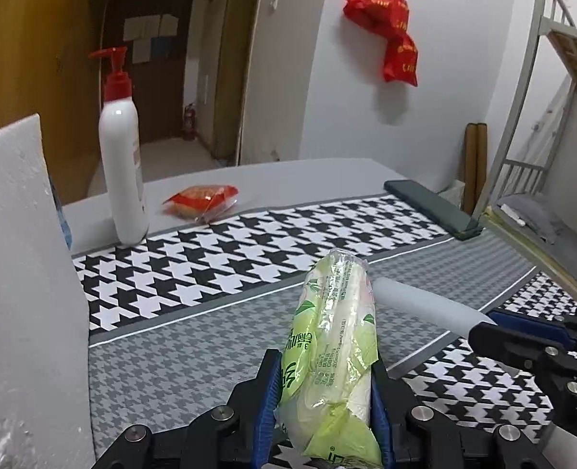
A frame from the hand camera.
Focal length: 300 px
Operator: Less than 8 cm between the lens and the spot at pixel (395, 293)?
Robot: No.
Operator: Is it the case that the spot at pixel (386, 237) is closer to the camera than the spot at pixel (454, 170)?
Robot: Yes.
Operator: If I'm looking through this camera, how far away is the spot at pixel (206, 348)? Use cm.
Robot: 18.9
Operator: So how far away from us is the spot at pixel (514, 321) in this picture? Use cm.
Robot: 12.7
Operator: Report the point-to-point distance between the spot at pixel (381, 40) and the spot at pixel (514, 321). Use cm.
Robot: 151.6
